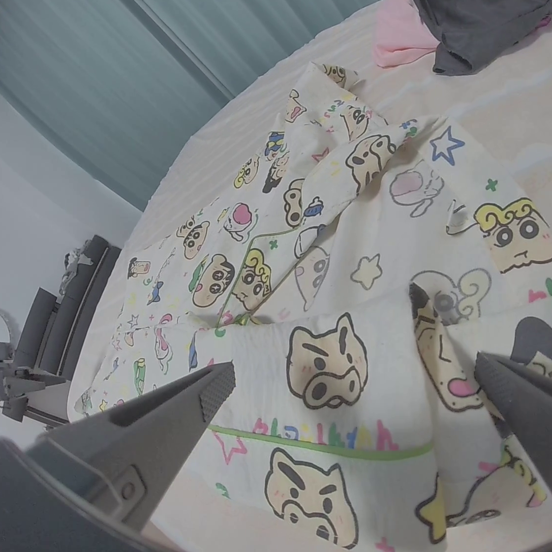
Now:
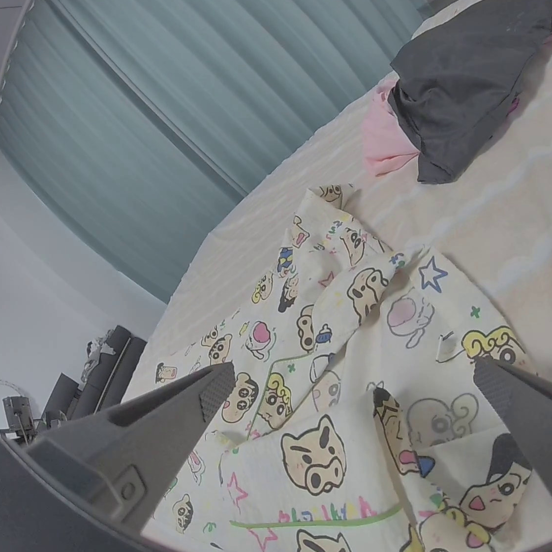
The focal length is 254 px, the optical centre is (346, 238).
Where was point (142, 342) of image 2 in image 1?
[118, 249]
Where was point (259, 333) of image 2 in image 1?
[239, 215]
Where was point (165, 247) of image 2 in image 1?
[145, 153]
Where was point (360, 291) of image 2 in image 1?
[362, 158]
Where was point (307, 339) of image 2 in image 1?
[294, 214]
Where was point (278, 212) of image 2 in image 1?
[269, 107]
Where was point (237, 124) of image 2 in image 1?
[231, 22]
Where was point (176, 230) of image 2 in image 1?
[157, 135]
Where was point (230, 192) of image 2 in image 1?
[217, 96]
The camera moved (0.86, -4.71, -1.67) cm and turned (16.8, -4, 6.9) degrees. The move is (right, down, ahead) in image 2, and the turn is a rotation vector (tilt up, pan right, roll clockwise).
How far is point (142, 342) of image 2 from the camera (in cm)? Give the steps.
In image 1: (118, 249)
Lens distortion: too large to triangulate
Depth ≈ 175.0 cm
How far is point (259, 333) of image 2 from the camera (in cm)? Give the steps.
In image 1: (239, 215)
Lens distortion: too large to triangulate
Depth ≈ 28.5 cm
